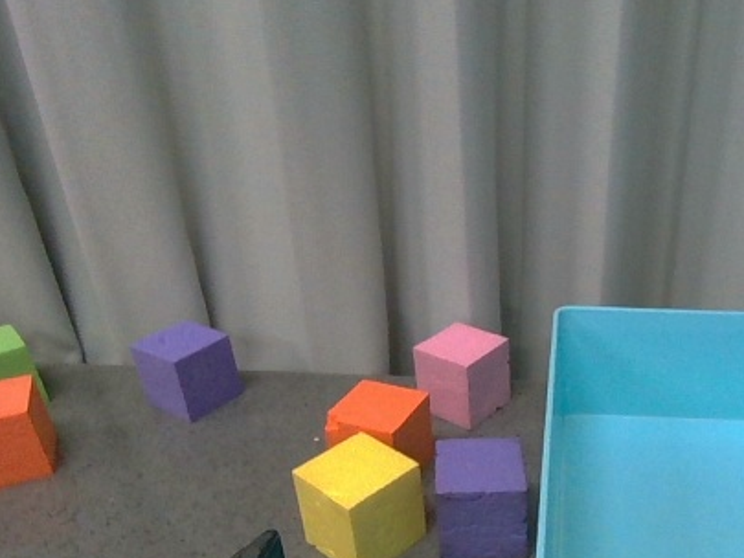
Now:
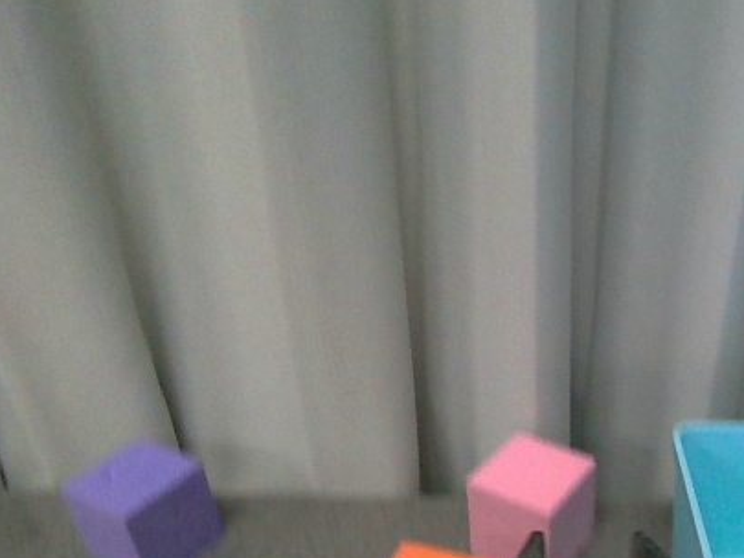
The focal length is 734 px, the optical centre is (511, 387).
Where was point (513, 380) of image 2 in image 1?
[454, 283]
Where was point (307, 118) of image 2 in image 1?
[306, 86]
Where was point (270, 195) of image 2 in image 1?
[281, 141]
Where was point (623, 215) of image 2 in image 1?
[532, 161]
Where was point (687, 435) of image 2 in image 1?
[563, 313]
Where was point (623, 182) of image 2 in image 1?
[530, 136]
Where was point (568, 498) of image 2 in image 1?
[484, 360]
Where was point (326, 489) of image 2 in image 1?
[319, 367]
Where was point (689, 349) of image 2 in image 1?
[585, 263]
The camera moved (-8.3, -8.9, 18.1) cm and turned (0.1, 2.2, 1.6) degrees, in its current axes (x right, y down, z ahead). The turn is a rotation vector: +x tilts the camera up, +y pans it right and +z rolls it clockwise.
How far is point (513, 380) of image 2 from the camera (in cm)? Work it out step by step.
Same point in image 1: (454, 283)
Lens distortion: small
Corrected for the turn = (454, 283) rotated by (-0.1, -2.2, -1.6) degrees = (423, 286)
Shift in y = 286 - 380 = -94 px
Pixels from centre = 286 - 387 = -101 px
Depth = (focal length × move down - pixels from centre × move ahead) / shift = (734 × (-8.9) - (-101) × 18.1) / (-94) = (-6532.6 - (-1828.1)) / (-94) = -4704.5 / (-94) = 50.0 cm
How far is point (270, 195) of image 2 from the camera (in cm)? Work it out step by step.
Same point in image 1: (281, 141)
Lens distortion: small
Corrected for the turn = (281, 141) rotated by (-0.1, -2.2, -1.6) degrees = (243, 146)
Shift in y = 146 - 195 = -49 px
Pixels from centre = 146 - 387 = -241 px
Depth = (focal length × move down - pixels from centre × move ahead) / shift = (734 × (-8.9) - (-241) × 18.1) / (-49) = (-6532.6 - (-4362.1)) / (-49) = -2170.5 / (-49) = 44.3 cm
